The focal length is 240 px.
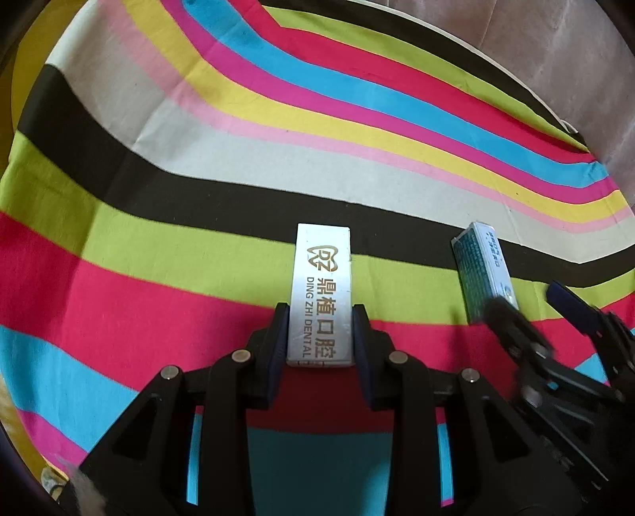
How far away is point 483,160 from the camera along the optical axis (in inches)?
10.86

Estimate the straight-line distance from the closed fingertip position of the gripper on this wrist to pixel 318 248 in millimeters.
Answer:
34

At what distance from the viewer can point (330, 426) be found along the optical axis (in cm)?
10.1

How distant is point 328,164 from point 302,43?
0.232 m

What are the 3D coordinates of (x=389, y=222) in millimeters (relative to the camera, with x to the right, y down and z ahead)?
(50, -18, 176)

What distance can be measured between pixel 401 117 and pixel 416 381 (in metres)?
0.306

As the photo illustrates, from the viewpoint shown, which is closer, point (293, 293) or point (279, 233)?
point (293, 293)

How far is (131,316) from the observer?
0.347 feet

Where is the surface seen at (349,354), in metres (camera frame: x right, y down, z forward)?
(0.013, 0.048, 0.103)

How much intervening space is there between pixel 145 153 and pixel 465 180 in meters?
0.313

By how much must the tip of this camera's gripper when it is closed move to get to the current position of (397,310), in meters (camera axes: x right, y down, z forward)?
(0.047, 0.004, 0.010)

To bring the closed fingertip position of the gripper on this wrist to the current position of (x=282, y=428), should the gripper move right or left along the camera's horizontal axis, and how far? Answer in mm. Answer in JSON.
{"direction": "left", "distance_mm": 19}

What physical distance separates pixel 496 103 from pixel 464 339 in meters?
0.428

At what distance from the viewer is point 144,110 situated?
130mm

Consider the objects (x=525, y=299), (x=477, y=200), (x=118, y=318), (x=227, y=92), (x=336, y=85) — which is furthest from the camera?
(x=336, y=85)

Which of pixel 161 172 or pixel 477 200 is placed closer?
pixel 161 172

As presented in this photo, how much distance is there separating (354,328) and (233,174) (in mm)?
139

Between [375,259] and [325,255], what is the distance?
4.3cm

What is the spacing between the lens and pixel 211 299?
0.407 feet

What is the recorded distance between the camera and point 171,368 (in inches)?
2.50

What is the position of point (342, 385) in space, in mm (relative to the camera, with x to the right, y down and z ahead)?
(11, 72, 113)

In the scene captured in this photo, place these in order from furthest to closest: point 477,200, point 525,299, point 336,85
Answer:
point 336,85
point 477,200
point 525,299

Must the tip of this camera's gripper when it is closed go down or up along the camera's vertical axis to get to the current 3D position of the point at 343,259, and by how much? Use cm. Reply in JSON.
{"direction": "up", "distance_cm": 2.8}

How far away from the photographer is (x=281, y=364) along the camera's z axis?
8.8 cm

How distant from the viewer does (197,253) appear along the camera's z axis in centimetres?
13.5

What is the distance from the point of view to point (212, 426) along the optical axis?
4.4 centimetres
